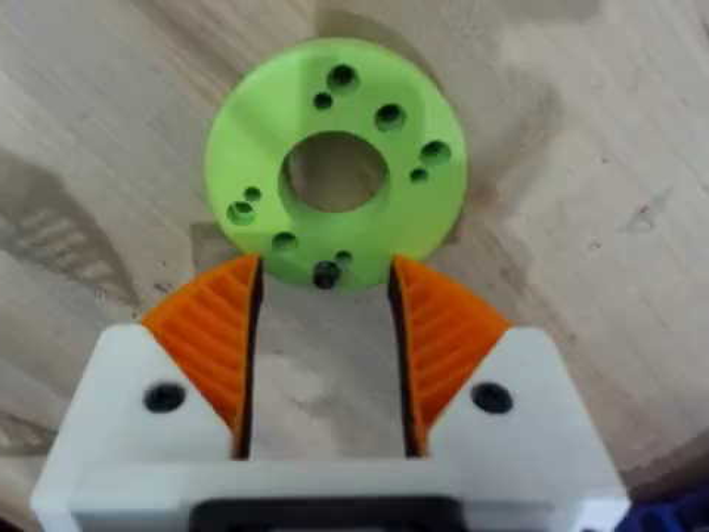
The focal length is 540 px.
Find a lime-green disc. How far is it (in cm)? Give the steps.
Pixel: (338, 86)
Endpoints: (223, 231), (445, 101)
Size in pixels = sqrt((445 - 223)^2 + (231 - 101)^2) = 257 px
Actual size: about 8.8 cm
Distance from the camera = focal length * actual size / size in pixels = 540 * 8.8 / 257 = 18.5 cm
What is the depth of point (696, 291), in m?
0.218
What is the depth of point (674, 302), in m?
0.221
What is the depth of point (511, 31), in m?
0.174
